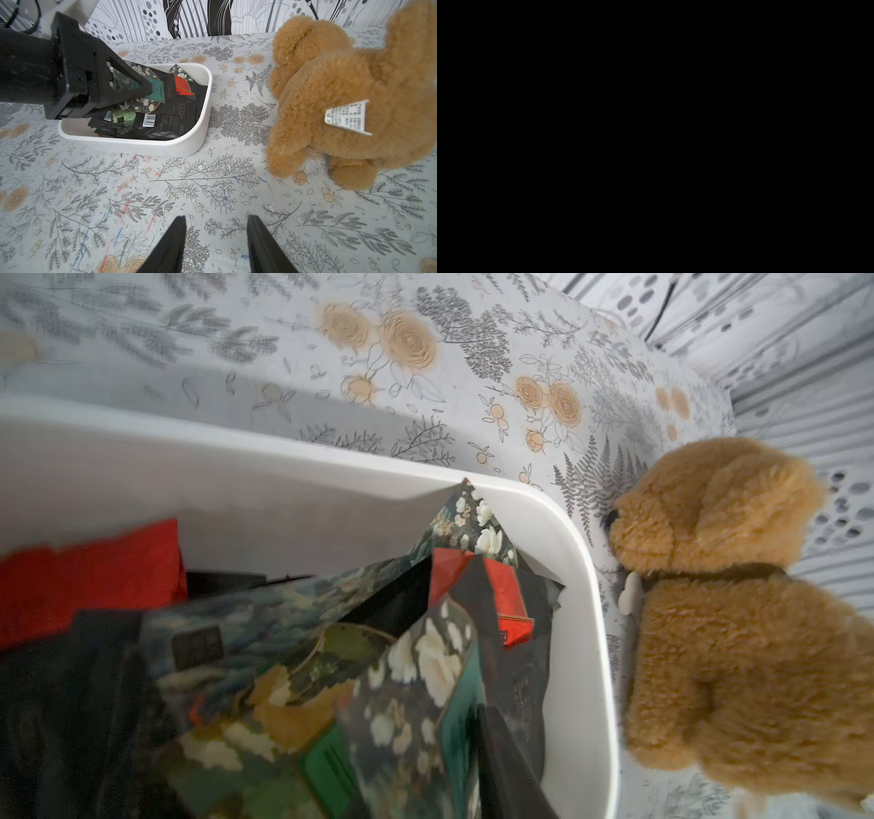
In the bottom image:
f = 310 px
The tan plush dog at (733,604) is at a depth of 211 mm.
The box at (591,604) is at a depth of 158 mm.
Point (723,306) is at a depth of 345 mm.
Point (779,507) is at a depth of 183 mm.
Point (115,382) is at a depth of 135 mm.
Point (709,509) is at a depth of 214 mm.
